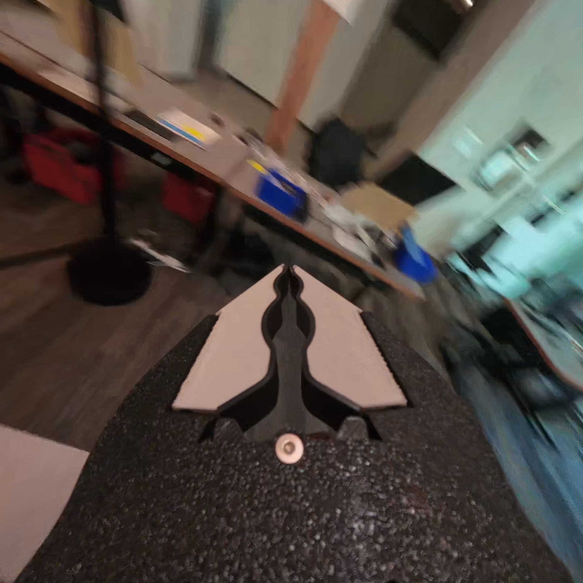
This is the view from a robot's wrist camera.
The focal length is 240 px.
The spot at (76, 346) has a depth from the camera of 1.1 m.
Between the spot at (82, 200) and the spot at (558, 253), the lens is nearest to the spot at (82, 200).
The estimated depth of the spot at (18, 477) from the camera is 0.3 m.
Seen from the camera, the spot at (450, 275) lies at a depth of 4.3 m.
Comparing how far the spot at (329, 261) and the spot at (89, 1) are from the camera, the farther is the spot at (329, 261).
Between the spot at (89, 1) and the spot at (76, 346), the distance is 1.2 m.
